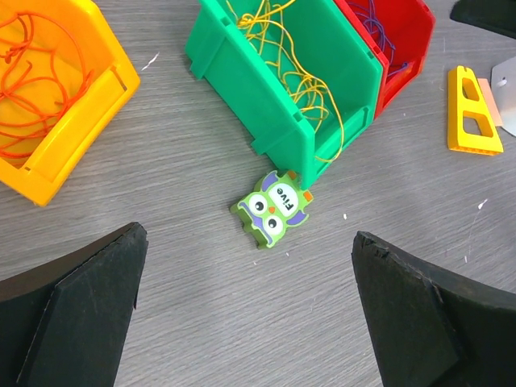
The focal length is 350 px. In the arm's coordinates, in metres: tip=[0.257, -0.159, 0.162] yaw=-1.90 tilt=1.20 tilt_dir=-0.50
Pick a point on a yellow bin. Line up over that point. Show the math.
Yellow bin: pixel (35, 179)
Going straight down, the gripper lands at: (175, 265)
Error right in the image ≈ -0.100 m
Error up in the image ≈ 0.046 m
Image right, in the arm's axes = (cos(yaw), sin(yaw)) = (cos(-1.90), sin(-1.90)) = (-0.323, -0.946)
Image up, in the arm's axes = (-sin(yaw), cos(yaw)) = (0.946, -0.323)
Move = error right · image right + error up · image up = -0.100 · (-0.323, -0.946) + 0.046 · (0.946, -0.323) = (0.076, 0.080) m
New position = tip + move = (0.257, -0.159) + (0.076, 0.080) = (0.333, -0.079) m
Distance to move = √(0.076² + 0.080²) = 0.110 m
Already lined up (within 0.02 m)? 0.110 ≥ 0.02, so no
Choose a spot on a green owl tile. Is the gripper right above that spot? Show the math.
Green owl tile: pixel (271, 213)
Going straight down, the gripper lands at: (175, 265)
Error right in the image ≈ 0.077 m
Error up in the image ≈ 0.046 m
Image right, in the arm's axes = (cos(yaw), sin(yaw)) = (cos(-1.90), sin(-1.90)) = (-0.323, -0.946)
Image up, in the arm's axes = (-sin(yaw), cos(yaw)) = (0.946, -0.323)
Move = error right · image right + error up · image up = 0.077 · (-0.323, -0.946) + 0.046 · (0.946, -0.323) = (0.019, -0.088) m
New position = tip + move = (0.257, -0.159) + (0.019, -0.088) = (0.276, -0.247) m
Distance to move = √(0.019² + (-0.088)²) = 0.090 m
Lined up (within 0.02 m)? 0.090 ≥ 0.02, so no
